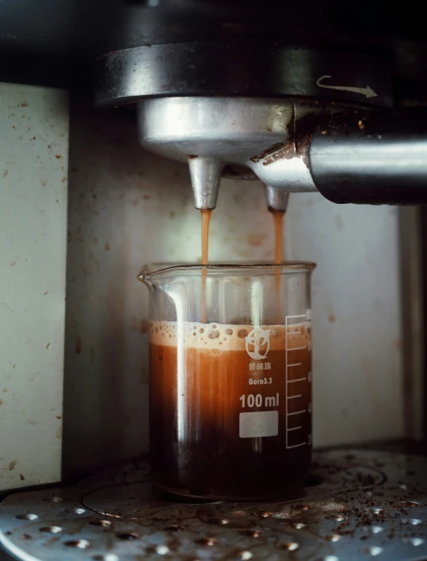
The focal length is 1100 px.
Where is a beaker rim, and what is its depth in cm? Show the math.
Position in the image: (225, 267)
Edges: (141, 270), (315, 266)
Size in pixels = sqrt((315 - 141)**2 + (270 - 266)**2) = 174 px
True size ~ 5.4 cm
Depth = focal length * true size / size in pixels = 1100 * 5.4 / 174 = 34.1 cm
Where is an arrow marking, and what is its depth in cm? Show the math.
Position in the image: (347, 88)
Edges: (317, 81), (377, 94)
Size in pixels = sqrt((377 - 317)**2 + (94 - 81)**2) = 61 px
True size ~ 1.8 cm
Depth = focal length * true size / size in pixels = 1100 * 1.8 / 61 = 32.5 cm
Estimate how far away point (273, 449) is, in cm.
33.4
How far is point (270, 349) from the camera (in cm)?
33.5
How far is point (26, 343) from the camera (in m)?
0.343
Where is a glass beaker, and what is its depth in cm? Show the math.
Position in the image: (230, 378)
Edges: (230, 265), (230, 497)
Size in pixels = 497 - 265 = 232 px
True size ~ 7.1 cm
Depth = focal length * true size / size in pixels = 1100 * 7.1 / 232 = 33.7 cm
